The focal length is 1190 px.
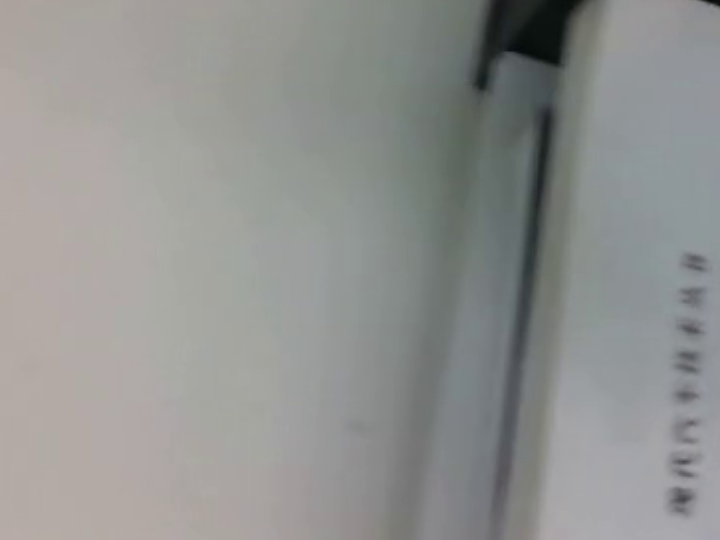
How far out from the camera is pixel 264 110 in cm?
37.2

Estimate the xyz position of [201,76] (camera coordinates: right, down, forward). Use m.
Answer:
(-0.049, -0.060, 0.371)

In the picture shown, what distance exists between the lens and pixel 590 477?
0.900ft

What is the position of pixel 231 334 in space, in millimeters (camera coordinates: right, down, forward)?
(-36, 18, 340)

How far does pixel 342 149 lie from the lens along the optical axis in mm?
374

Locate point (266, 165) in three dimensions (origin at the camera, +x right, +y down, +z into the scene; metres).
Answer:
(-0.028, -0.032, 0.364)

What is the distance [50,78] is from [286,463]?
0.13m

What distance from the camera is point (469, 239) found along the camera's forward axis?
37.1 centimetres

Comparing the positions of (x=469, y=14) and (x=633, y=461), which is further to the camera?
(x=469, y=14)

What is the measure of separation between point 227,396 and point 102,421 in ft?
0.11

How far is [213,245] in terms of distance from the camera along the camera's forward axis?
350mm

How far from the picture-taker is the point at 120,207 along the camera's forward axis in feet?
1.14

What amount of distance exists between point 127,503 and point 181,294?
0.06 metres

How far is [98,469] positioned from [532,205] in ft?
0.46

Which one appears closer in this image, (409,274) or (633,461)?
(633,461)

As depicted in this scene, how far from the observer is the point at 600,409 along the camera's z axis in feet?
0.92

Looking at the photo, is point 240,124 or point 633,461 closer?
point 633,461

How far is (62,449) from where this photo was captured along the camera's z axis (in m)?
0.32

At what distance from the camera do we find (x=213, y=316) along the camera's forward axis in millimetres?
341

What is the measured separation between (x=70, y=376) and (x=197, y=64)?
0.11 m

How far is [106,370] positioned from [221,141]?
79 millimetres
